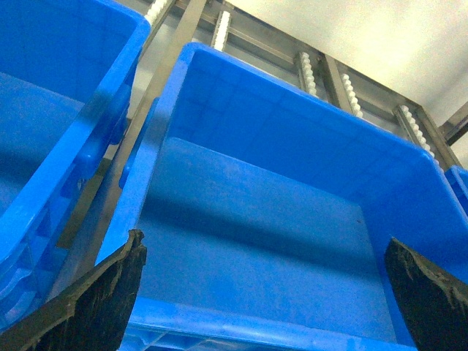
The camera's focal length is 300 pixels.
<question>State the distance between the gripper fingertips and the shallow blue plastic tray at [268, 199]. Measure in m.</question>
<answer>Approx. 0.389 meters.</answer>
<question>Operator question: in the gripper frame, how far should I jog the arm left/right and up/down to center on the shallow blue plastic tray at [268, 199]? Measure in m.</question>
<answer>Right: 0.036 meters, then down: 0.199 meters.</answer>
